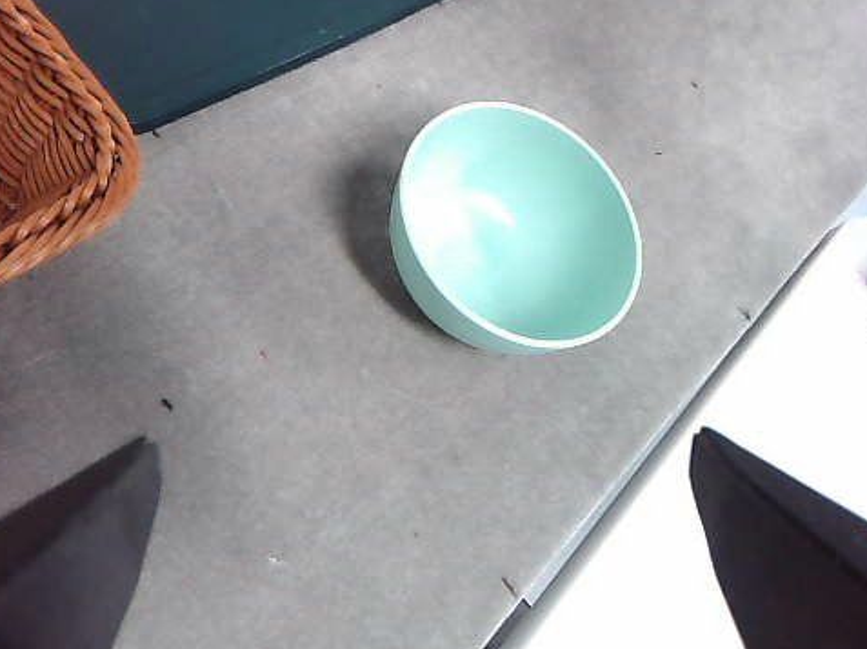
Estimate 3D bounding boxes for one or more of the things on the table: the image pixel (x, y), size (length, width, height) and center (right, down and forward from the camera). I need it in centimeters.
- mint green bowl: [509, 231]; [11.9, 11.6, 5.0]; [3.2, -3.8, 38.6] cm

